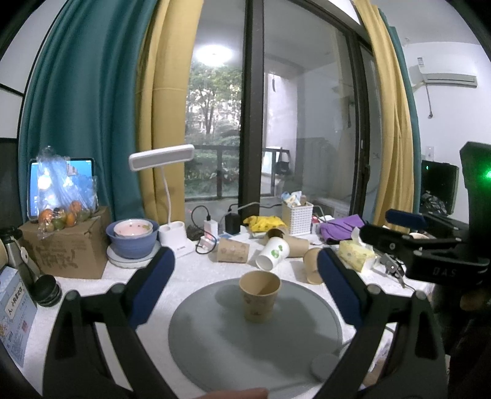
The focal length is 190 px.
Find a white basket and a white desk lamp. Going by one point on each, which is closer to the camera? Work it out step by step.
White basket: at (297, 218), depth: about 67.0 cm
White desk lamp: at (172, 236), depth: about 53.7 cm
Comparison: 53.7 < 67.0
Closer to the camera: white desk lamp
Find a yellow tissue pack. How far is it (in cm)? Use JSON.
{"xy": [353, 254], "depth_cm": 44.9}
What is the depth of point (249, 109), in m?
0.674
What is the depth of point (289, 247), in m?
0.508
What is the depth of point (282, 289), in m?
0.388
